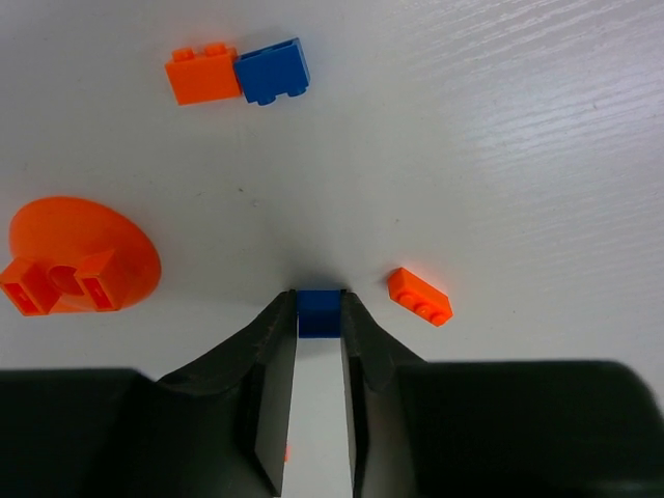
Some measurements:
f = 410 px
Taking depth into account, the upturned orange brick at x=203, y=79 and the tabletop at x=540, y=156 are 9.2 cm apart.
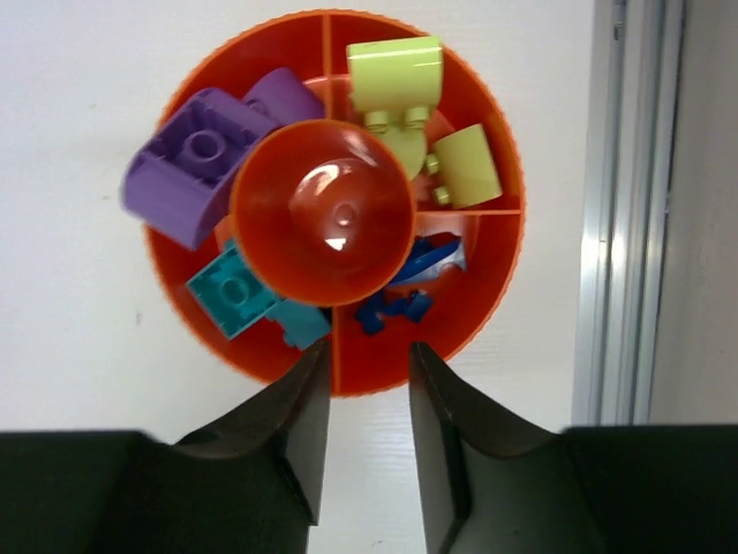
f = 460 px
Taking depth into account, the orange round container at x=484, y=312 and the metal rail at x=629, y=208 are 15.8 cm apart.
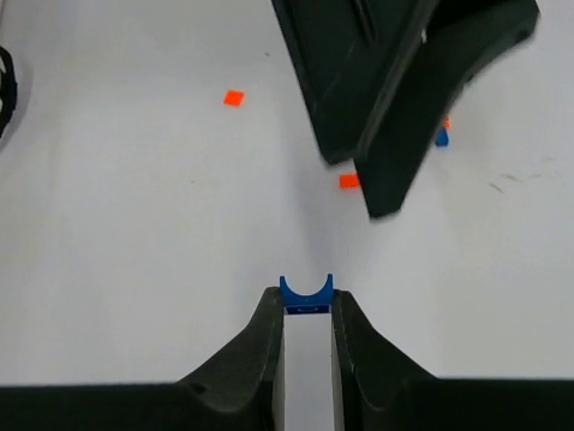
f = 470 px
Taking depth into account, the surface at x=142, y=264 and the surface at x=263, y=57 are 24.1 cm apart.
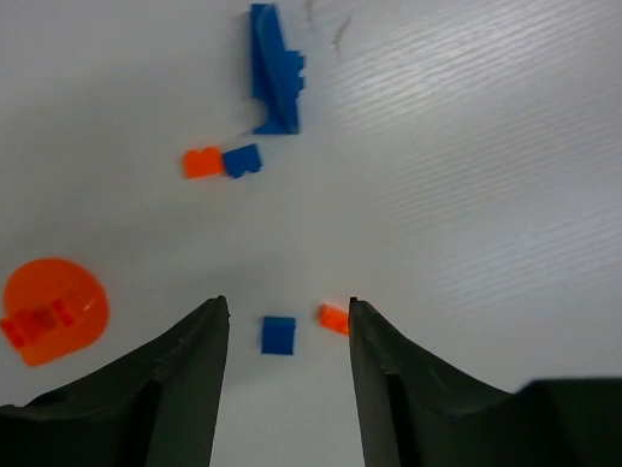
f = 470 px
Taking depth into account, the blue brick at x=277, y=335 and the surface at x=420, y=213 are 8.8 cm apart.
